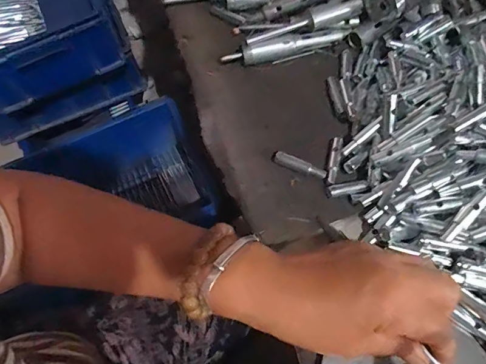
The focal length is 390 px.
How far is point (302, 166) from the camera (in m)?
0.364
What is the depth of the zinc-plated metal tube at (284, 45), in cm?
42.7
